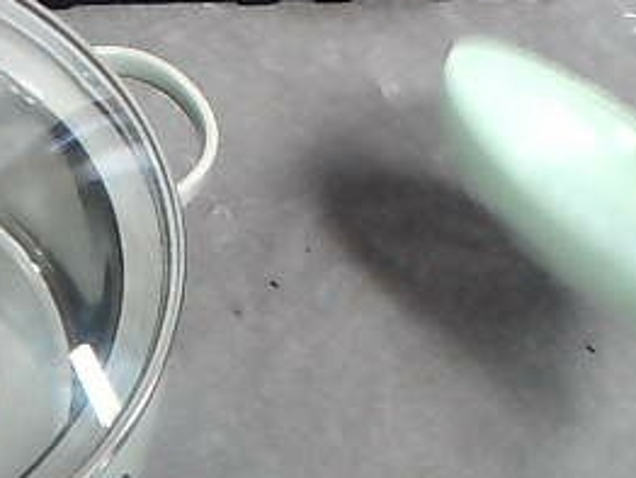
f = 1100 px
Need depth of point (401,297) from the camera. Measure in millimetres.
Approximately 542 mm.
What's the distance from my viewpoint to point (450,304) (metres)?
Depth: 0.547 m.
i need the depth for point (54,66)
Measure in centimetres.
About 39.0 cm from the camera.
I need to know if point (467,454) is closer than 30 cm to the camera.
no
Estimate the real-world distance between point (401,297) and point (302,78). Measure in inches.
Best guess: 5.8 in.
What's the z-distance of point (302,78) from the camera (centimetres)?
I'd say 61.5 cm.
